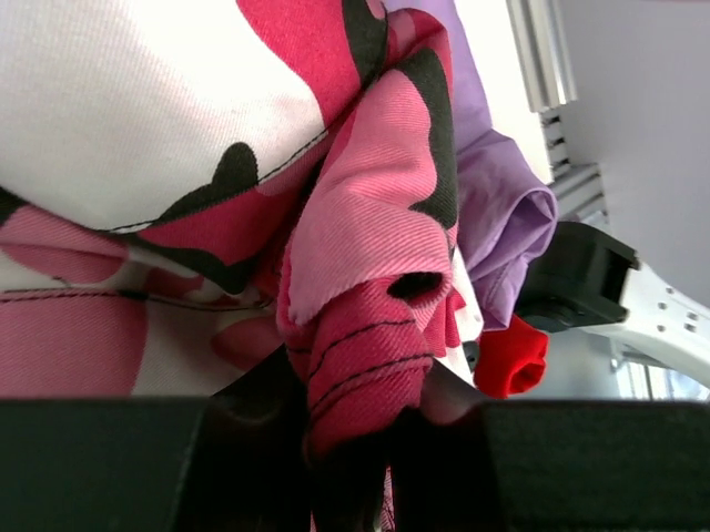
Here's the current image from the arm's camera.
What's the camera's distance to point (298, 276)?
Approximately 8.6cm.
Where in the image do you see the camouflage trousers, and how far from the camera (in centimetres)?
(366, 222), 8.2cm
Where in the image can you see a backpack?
No backpack in this image.
